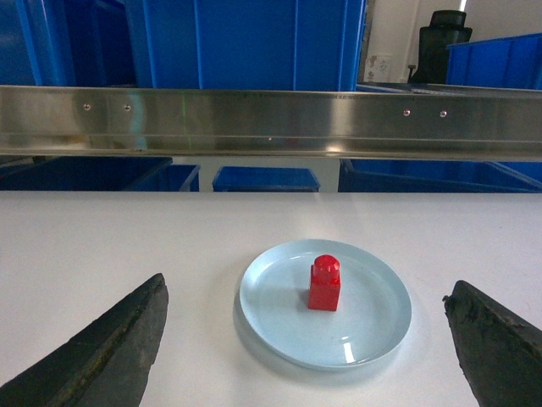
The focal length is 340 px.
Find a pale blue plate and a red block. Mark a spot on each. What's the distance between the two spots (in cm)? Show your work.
Pale blue plate: pixel (373, 336), depth ≈ 33.5 cm
Red block: pixel (325, 285), depth ≈ 34.6 cm
Difference in the image plane ≈ 6.6 cm
Depth difference = 34.6 − 33.5 = 1.1 cm
Straight-line distance = √(difference in the image plane² + depth difference²) = √(6.6² + 1.1²) = 6.7 cm
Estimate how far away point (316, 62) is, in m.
0.47
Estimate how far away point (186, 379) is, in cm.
29.5
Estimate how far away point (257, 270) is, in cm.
40.1
